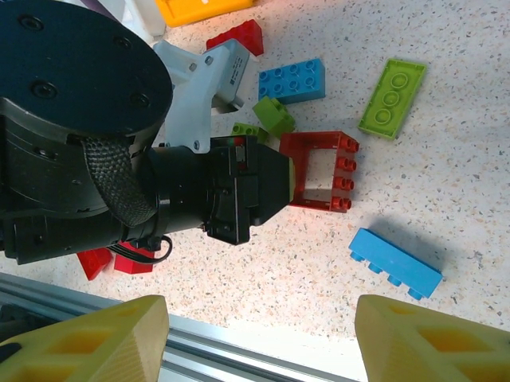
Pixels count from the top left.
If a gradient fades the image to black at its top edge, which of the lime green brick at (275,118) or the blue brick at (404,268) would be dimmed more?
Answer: the lime green brick
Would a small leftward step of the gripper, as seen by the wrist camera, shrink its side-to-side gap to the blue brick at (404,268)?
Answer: no
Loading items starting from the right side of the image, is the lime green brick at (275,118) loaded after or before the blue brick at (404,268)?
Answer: after
